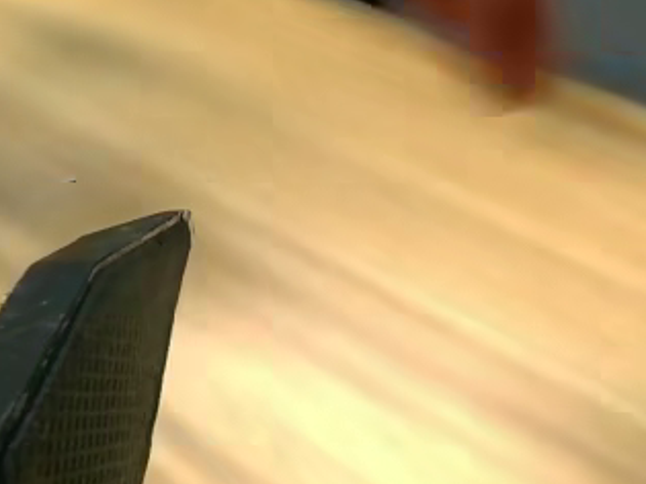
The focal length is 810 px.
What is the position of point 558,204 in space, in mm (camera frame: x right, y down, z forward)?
(87, -14, 291)

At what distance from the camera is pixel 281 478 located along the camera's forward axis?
11.44 inches

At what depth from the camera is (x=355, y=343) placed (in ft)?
0.986

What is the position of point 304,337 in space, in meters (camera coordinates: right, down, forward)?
(-0.006, 0.035, 0.309)

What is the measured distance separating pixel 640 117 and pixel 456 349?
0.362ft

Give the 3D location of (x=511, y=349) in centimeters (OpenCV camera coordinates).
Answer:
(6.6, 3.7, 27.9)

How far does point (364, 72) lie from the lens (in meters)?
0.346

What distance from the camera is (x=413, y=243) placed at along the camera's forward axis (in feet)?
1.014

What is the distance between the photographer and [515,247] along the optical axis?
0.958 ft

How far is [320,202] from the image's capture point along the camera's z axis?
331 millimetres

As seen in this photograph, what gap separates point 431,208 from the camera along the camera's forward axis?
1.021 feet

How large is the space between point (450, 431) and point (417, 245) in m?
0.070

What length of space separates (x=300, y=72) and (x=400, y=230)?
0.095m

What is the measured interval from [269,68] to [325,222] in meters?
0.086

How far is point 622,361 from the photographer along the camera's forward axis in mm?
262

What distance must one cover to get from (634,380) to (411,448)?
7.8 cm

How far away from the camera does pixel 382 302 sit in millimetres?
304

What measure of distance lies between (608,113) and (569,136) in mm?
17
